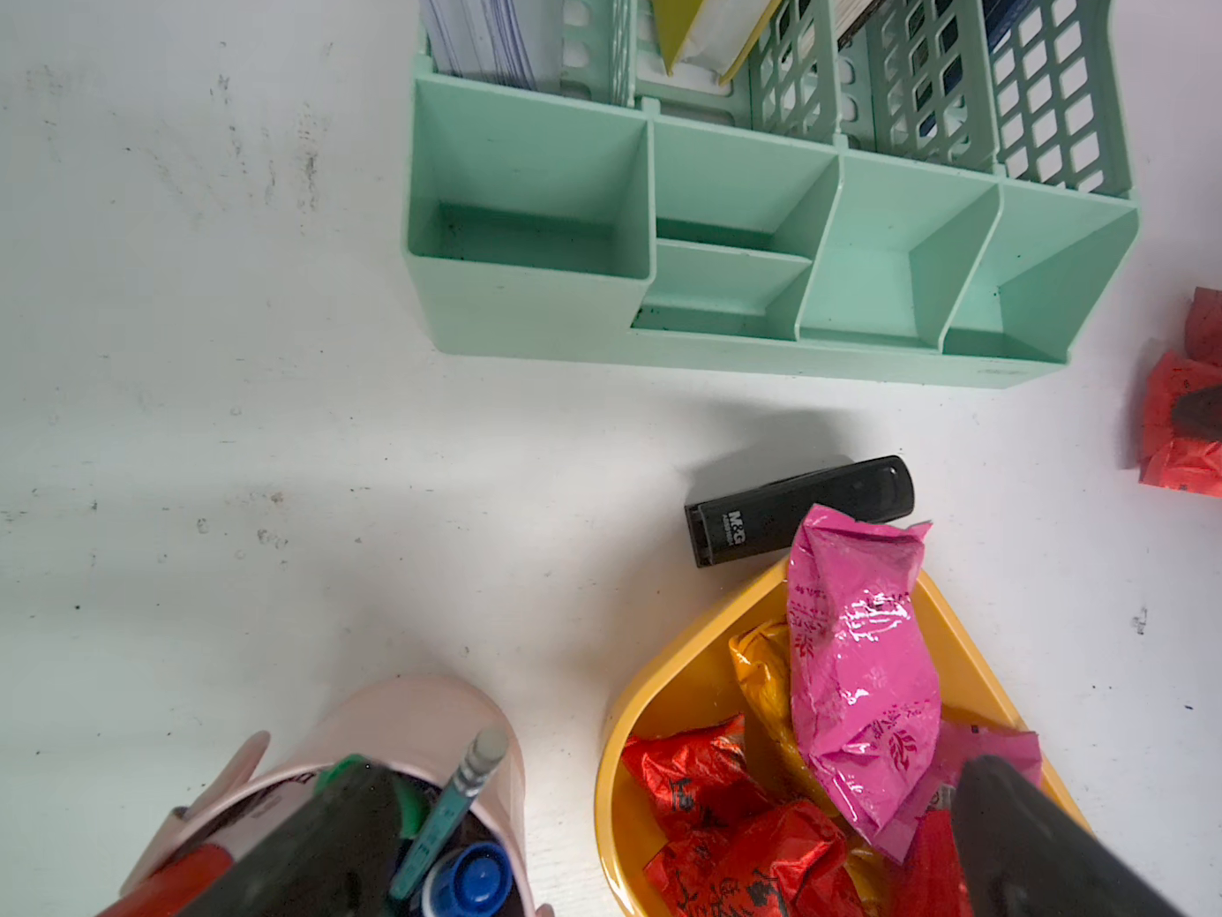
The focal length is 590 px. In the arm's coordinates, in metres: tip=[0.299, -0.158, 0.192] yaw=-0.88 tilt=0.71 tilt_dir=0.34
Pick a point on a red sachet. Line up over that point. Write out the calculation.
Red sachet: pixel (693, 772)
Where the gripper would land: (567, 650)
Offset right in the picture ≈ 0.047 m
Offset up in the picture ≈ -0.041 m
Picture right, in the arm's axes = (cos(yaw), sin(yaw)) = (cos(-0.88), sin(-0.88)) = (0.637, -0.771)
Picture up, in the arm's axes = (-sin(yaw), cos(yaw)) = (0.771, 0.637)
Move = offset right × picture right + offset up × picture up = 0.047 × (0.637, -0.771) + (-0.041) × (0.771, 0.637) = (-0.002, -0.062) m
Target = tip + move = (0.299, -0.158) + (-0.002, -0.062) = (0.297, -0.220) m
Distance to move = √((-0.002)² + (-0.062)²) = 0.062 m
Lined up already (within 0.02 m)? 0.062 ≥ 0.02, so no
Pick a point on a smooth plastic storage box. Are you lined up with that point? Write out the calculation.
Smooth plastic storage box: pixel (869, 213)
Where the gripper would land: (567, 650)
Offset right in the picture ≈ 0.131 m
Offset up in the picture ≈ 0.190 m
Picture right, in the arm's axes = (cos(yaw), sin(yaw)) = (cos(-0.88), sin(-0.88)) = (0.637, -0.771)
Picture up, in the arm's axes = (-sin(yaw), cos(yaw)) = (0.771, 0.637)
Move = offset right × picture right + offset up × picture up = 0.131 × (0.637, -0.771) + 0.190 × (0.771, 0.637) = (0.230, 0.020) m
Target = tip + move = (0.299, -0.158) + (0.230, 0.020) = (0.529, -0.138) m
Distance to move = √(0.230² + 0.020²) = 0.231 m
Lined up (within 0.02 m)? 0.231 ≥ 0.02, so no
